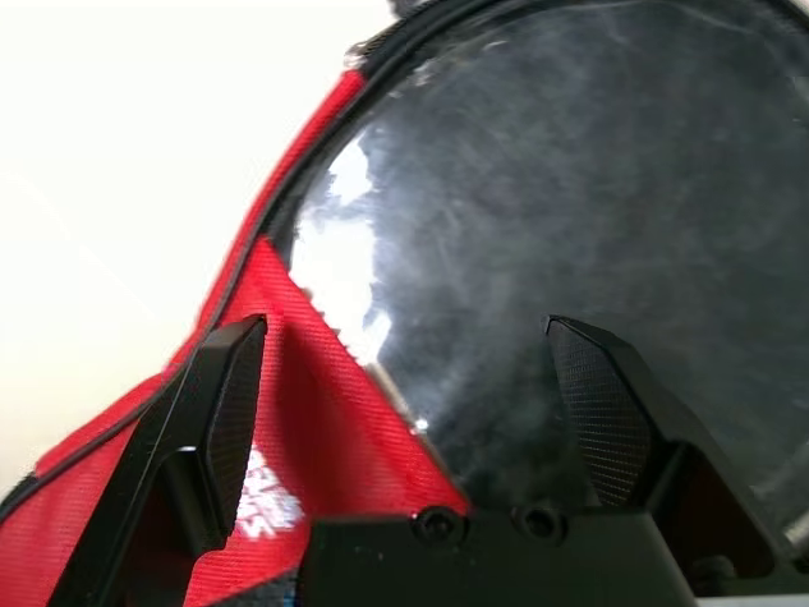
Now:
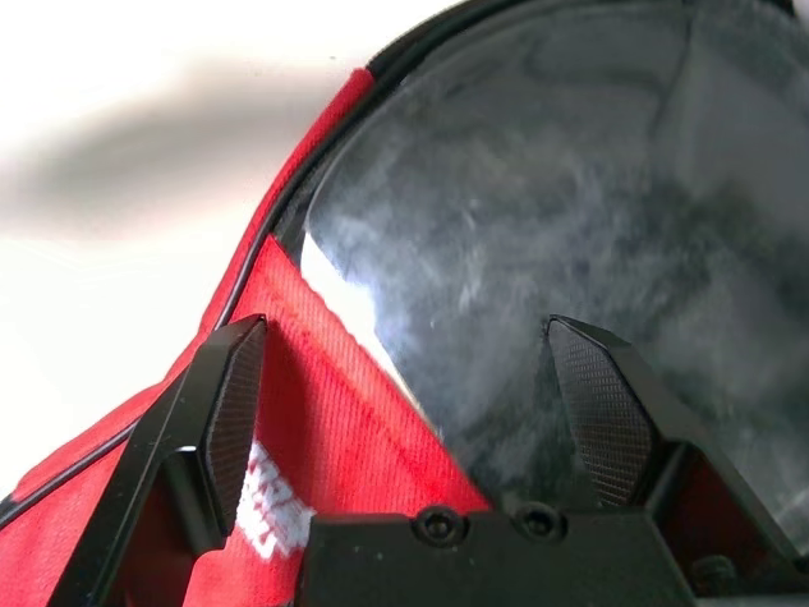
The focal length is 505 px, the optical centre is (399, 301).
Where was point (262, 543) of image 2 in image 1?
[249, 524]
